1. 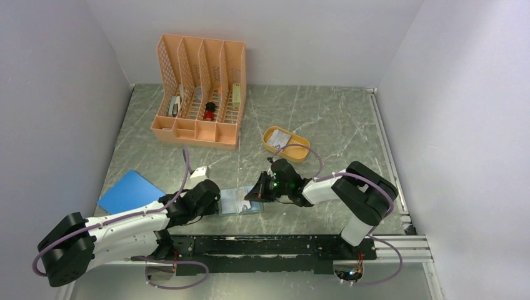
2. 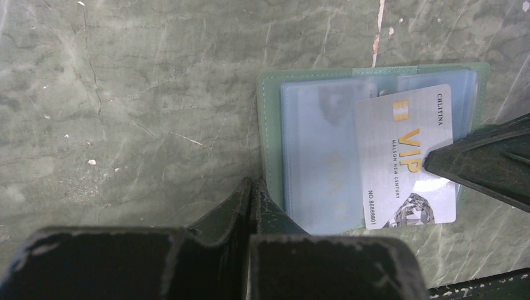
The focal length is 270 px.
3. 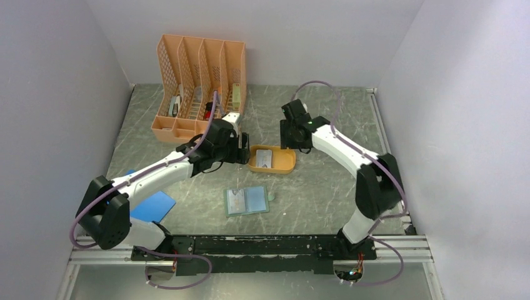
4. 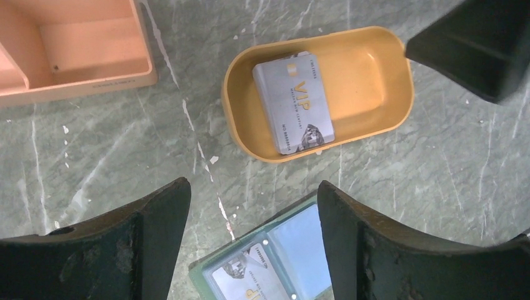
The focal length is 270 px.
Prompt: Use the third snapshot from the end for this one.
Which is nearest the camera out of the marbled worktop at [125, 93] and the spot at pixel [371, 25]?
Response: the marbled worktop at [125, 93]

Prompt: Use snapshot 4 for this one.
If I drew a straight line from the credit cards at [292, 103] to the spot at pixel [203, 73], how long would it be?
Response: 90 millimeters

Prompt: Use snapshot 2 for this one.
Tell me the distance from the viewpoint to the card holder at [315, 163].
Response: 152 millimeters

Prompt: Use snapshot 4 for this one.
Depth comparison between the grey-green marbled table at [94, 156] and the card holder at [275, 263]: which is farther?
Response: the card holder

